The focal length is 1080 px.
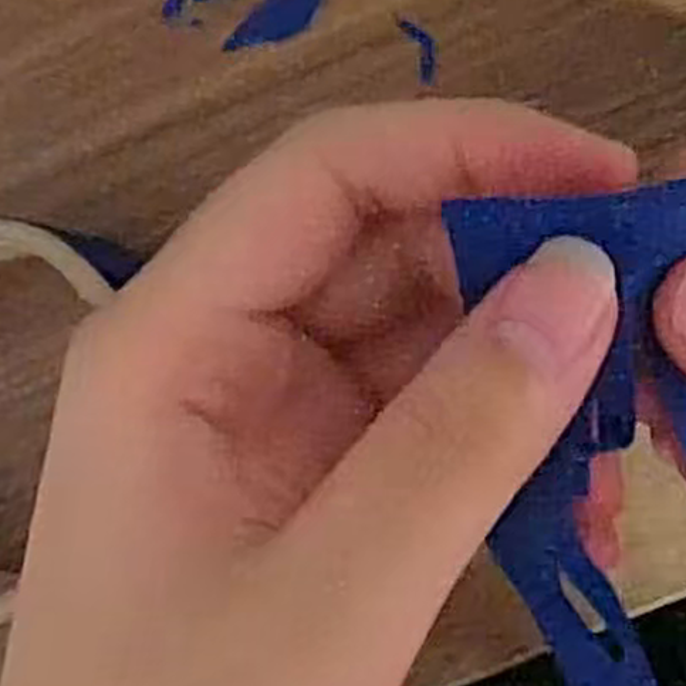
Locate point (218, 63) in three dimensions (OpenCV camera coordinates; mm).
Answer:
(-30, -67, 257)

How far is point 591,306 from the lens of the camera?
0.414 feet

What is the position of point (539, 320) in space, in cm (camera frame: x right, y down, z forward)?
(2.3, -0.3, 12.6)

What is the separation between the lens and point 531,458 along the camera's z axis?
0.423 feet

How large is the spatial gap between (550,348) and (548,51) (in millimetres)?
144

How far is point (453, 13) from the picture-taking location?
0.814ft

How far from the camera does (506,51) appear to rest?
251mm

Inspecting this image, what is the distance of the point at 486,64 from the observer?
0.25 metres

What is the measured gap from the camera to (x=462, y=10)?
0.25m

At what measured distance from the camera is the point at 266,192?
0.479 ft

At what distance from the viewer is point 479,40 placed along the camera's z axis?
25.0 cm

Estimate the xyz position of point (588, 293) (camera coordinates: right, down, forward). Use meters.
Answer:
(0.029, -0.006, 0.126)

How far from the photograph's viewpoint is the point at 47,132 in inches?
10.51
